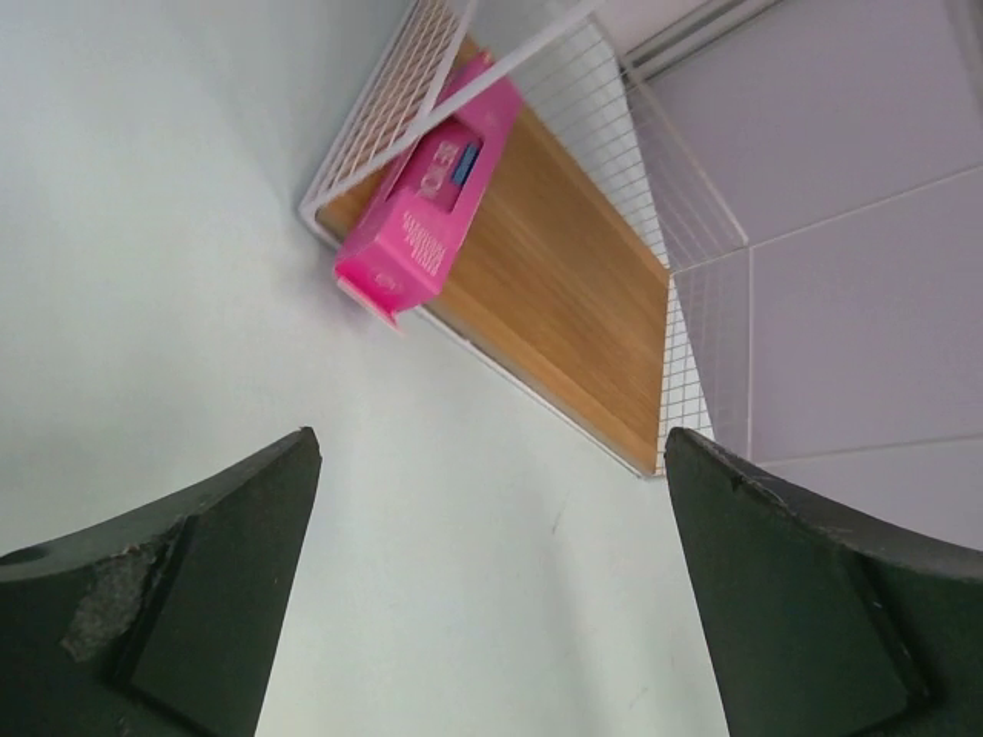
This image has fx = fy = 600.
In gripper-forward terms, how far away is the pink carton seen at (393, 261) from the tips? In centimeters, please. Approximately 11.2cm
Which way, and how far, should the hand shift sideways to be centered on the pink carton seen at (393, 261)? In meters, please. Left: 0.040m
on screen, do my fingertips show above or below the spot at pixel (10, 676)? Above
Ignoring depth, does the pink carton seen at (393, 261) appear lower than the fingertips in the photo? No
